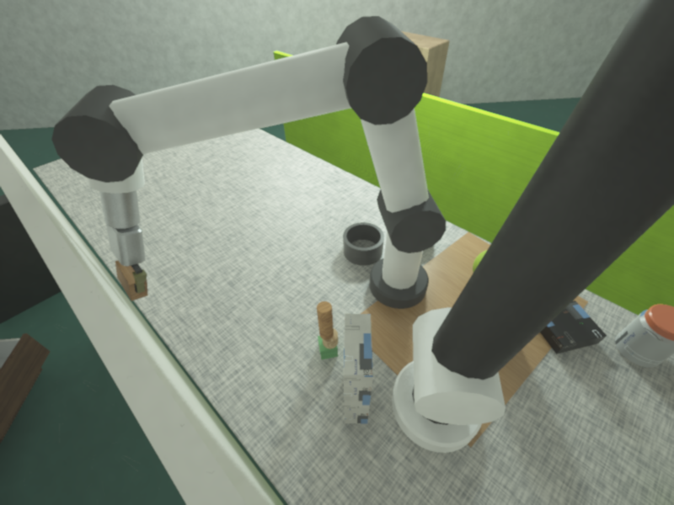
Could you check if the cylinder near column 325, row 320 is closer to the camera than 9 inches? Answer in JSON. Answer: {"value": false}
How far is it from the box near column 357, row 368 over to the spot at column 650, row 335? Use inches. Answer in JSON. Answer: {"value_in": 18.9}
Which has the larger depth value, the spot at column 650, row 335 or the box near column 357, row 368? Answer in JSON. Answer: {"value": "spot at column 650, row 335"}
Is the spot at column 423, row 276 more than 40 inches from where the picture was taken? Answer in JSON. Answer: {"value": false}
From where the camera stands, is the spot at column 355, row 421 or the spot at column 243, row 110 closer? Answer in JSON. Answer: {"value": "spot at column 243, row 110"}
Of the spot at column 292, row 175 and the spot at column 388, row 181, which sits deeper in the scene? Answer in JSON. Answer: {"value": "spot at column 292, row 175"}
